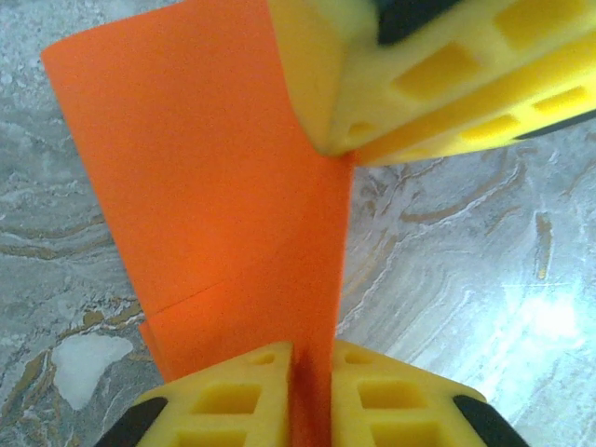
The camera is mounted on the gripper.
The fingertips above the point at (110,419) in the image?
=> yes
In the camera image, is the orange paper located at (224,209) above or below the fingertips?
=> above
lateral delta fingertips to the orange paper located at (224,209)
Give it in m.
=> left 0.026
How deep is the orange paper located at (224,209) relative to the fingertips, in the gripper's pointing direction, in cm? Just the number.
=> 3.8
